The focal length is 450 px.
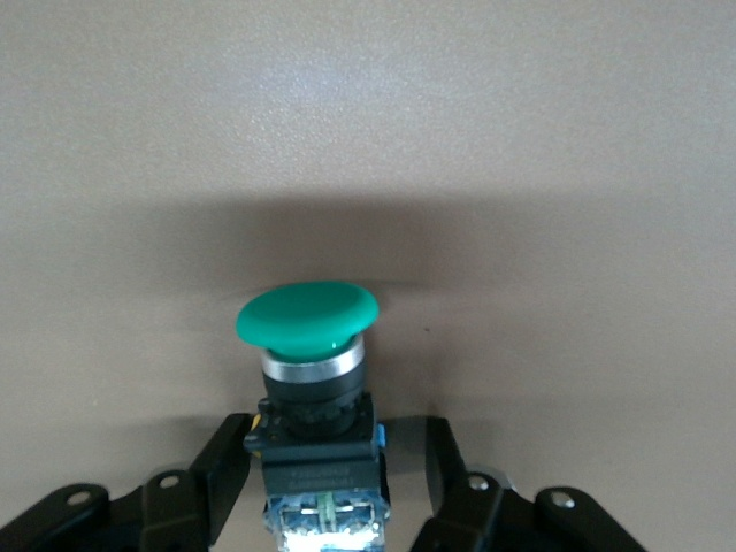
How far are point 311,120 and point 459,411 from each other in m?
0.105

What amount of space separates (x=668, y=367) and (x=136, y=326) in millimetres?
176

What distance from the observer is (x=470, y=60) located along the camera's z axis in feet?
0.411

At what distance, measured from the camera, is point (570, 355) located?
146 mm

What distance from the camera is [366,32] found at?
12.3cm

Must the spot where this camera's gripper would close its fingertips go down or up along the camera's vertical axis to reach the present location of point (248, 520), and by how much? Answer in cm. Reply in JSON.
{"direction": "down", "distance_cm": 2.9}

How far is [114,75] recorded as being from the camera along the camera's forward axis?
12.5 centimetres

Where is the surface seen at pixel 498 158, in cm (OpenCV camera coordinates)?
(3.8, -3.5, 13.1)

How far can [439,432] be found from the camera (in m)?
0.141

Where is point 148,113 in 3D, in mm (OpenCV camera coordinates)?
(-64, -48, 128)

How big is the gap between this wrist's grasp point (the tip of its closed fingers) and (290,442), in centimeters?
4.5

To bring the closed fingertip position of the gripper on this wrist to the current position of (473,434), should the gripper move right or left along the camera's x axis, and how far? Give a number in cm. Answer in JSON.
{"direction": "right", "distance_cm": 4.6}

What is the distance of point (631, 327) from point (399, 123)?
0.325ft

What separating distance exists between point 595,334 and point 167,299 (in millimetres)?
138

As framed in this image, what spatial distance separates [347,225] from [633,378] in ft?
0.355

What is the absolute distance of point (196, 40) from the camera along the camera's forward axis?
4.86 inches

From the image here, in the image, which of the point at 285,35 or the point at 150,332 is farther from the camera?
the point at 150,332

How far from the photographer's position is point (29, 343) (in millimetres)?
144

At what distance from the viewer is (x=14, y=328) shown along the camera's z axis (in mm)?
143

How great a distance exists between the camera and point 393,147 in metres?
0.131

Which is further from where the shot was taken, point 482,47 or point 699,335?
point 699,335

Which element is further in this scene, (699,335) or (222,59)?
(699,335)

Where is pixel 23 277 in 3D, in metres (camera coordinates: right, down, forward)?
(-0.109, 0.000, 0.139)

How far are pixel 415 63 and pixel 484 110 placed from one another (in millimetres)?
24

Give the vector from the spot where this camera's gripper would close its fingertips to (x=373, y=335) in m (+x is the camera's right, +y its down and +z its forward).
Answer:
(0.012, -0.041, -0.020)
